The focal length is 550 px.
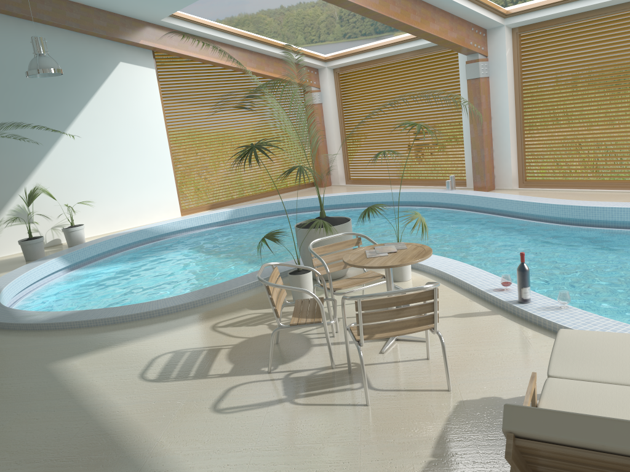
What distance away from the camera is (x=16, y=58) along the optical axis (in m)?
10.1

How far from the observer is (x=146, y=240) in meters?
11.2

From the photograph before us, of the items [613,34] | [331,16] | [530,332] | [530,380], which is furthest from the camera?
[331,16]

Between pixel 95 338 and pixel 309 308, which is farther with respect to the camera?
pixel 95 338

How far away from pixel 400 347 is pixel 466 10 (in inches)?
287

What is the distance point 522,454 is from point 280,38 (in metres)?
18.7

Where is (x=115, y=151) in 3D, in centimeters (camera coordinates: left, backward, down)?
(414, -1135, -176)

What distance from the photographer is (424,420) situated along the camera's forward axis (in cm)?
324

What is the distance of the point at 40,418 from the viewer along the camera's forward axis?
3.84 metres

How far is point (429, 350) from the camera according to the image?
157 inches

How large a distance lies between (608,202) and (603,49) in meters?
2.95

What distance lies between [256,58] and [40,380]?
1006cm

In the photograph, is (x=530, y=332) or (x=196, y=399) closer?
(x=196, y=399)

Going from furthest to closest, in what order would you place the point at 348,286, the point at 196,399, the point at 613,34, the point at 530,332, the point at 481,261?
the point at 613,34 → the point at 481,261 → the point at 348,286 → the point at 530,332 → the point at 196,399

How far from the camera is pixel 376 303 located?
343cm

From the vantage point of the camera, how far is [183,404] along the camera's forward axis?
12.4 ft

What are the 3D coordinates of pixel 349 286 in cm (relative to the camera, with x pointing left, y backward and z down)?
(-30, -476, 44)

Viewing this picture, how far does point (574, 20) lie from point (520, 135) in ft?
7.11

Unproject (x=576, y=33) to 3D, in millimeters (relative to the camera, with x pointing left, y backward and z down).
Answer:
(-4558, -9521, -3538)

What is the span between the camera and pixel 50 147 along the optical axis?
10551 mm

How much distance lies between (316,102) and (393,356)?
1098cm

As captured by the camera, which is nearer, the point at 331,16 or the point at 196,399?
the point at 196,399

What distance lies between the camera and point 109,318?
564cm
